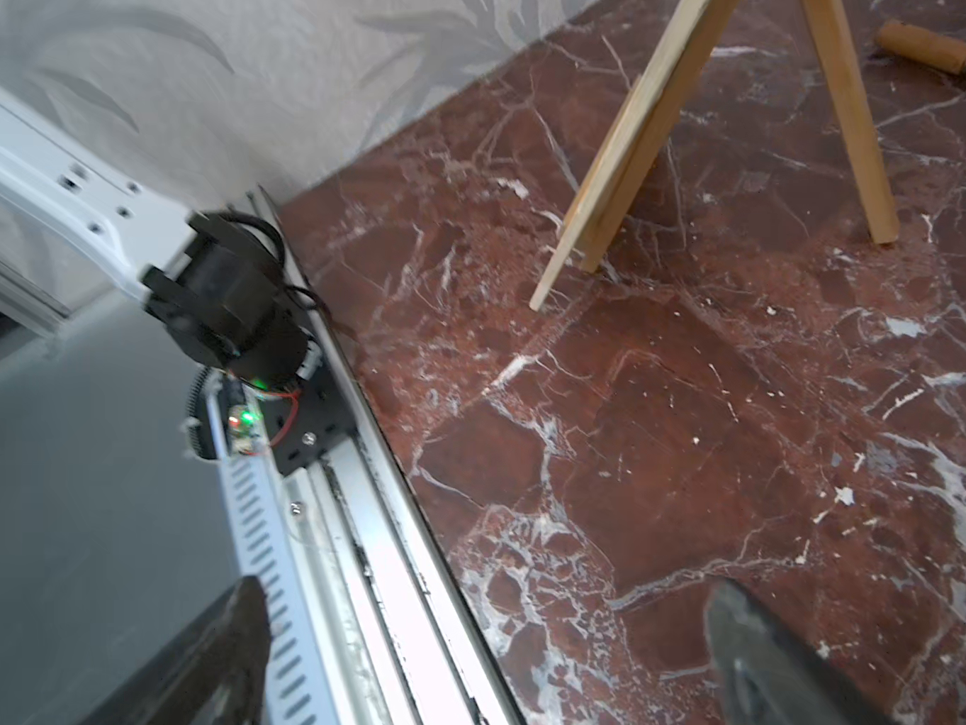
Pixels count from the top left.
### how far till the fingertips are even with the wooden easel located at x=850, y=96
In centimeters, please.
26.5

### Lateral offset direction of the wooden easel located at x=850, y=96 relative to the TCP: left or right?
right

